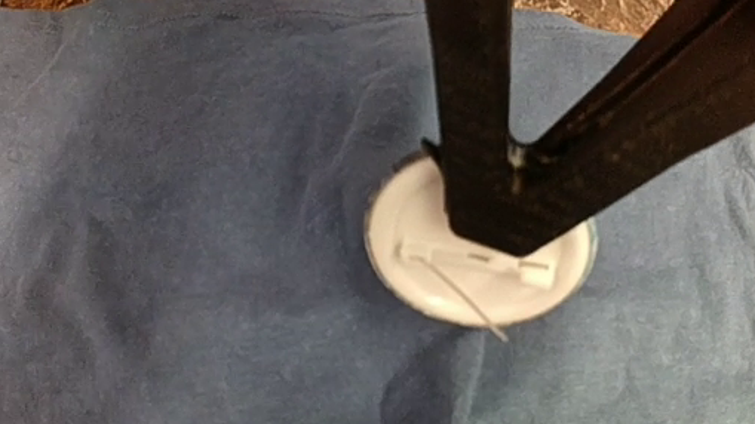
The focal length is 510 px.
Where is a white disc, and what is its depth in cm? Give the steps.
Pixel: (460, 282)
Edge pixels: (368, 213), (573, 293)
Apparent span = sqrt((573 - 368)^2 + (293 - 213)^2) = 220 px
True span ≈ 4.1 cm
Distance from the camera = focal length * true span / apparent span = 510 * 4.1 / 220 = 9.5 cm
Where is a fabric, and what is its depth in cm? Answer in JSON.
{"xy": [214, 386], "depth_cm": 11.3}
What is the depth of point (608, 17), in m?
0.223
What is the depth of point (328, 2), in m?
0.193
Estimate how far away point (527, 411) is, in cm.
12.5
